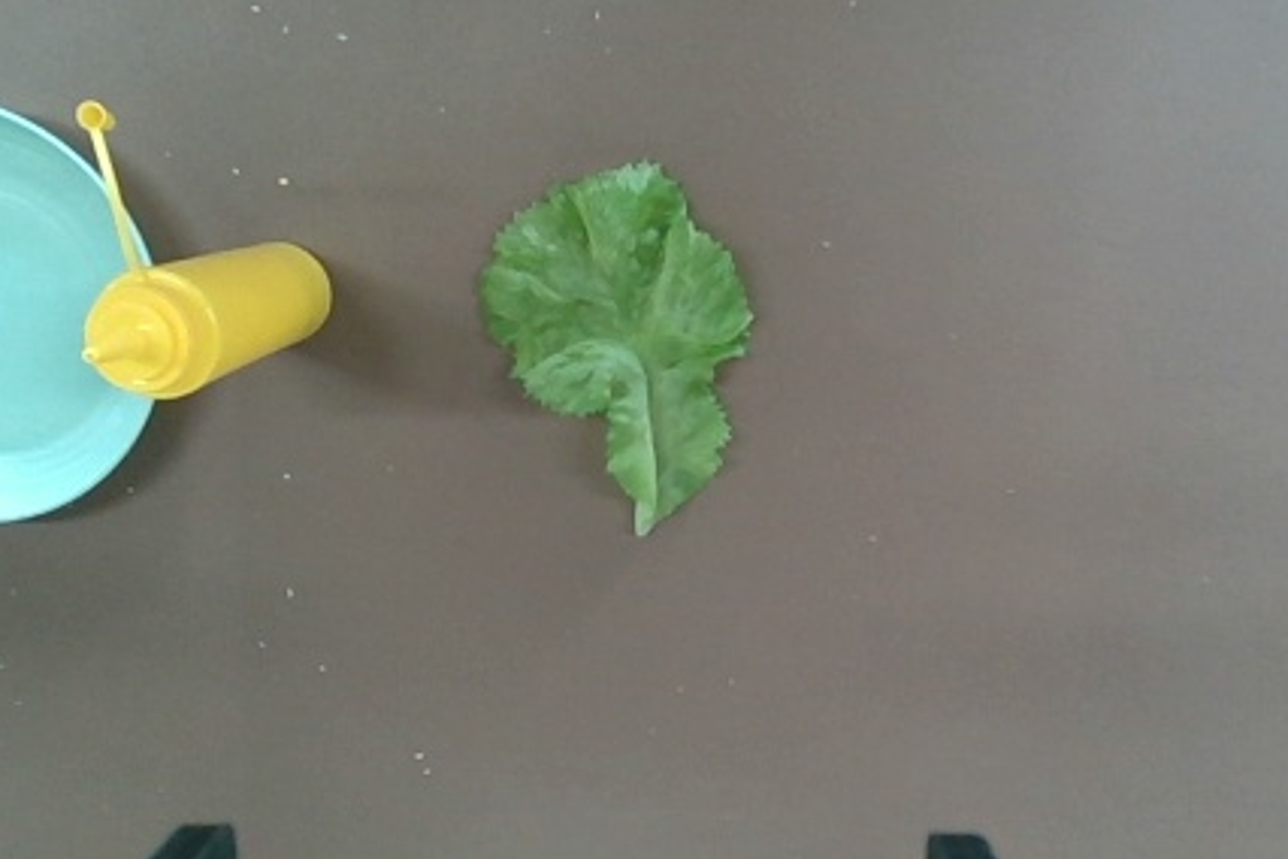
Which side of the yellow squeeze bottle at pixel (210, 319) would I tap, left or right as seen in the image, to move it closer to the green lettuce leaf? left
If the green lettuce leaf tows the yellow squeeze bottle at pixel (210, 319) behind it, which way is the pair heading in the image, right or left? right
